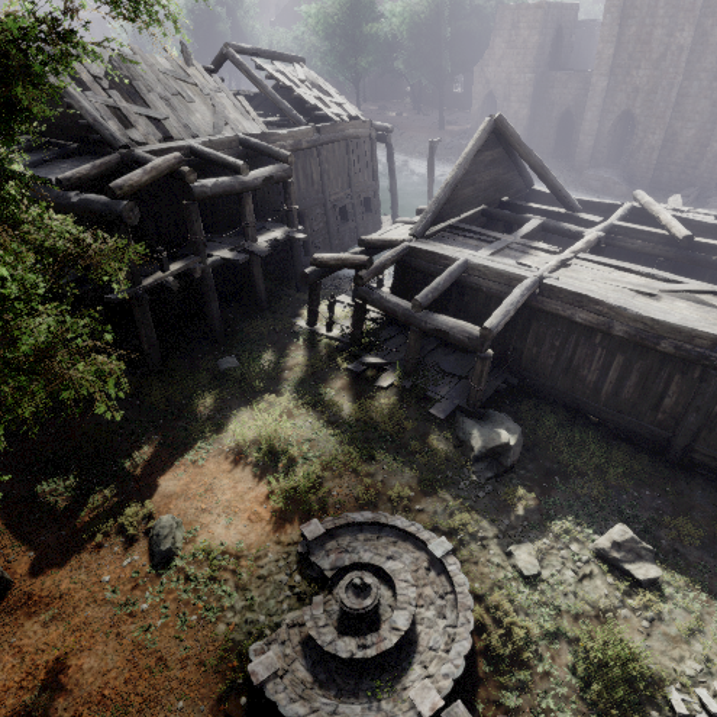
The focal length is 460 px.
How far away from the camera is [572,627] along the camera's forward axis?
8238mm

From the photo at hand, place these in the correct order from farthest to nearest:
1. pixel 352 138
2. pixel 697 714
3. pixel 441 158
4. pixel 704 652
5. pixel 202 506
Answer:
1. pixel 441 158
2. pixel 352 138
3. pixel 202 506
4. pixel 704 652
5. pixel 697 714

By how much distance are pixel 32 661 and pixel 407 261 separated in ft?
43.5

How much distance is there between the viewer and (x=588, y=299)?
38.5 ft

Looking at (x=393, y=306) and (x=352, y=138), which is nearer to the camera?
(x=393, y=306)

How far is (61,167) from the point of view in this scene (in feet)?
49.7

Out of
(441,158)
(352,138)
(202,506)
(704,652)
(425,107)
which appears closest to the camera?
(704,652)

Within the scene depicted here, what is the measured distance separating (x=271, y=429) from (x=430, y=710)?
7397 mm

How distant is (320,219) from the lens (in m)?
23.3

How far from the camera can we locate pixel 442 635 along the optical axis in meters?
7.94

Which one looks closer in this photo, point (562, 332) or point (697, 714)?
point (697, 714)

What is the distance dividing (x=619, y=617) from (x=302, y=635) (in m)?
6.04

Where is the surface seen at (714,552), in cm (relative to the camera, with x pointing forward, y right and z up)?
(946, 779, -424)

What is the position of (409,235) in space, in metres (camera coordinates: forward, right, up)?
(15.62, 1.74, 4.08)

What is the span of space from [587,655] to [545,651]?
2.47ft

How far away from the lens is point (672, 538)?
31.8ft

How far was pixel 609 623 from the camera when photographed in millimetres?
8280

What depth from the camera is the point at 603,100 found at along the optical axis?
114 ft

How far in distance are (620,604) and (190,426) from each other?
11182mm

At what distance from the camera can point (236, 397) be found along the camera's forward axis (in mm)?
14180

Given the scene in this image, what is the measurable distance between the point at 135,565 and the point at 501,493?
8226 millimetres

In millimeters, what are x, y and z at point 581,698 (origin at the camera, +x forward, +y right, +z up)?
(7380, 3788, -5776)

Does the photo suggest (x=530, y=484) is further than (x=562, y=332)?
No
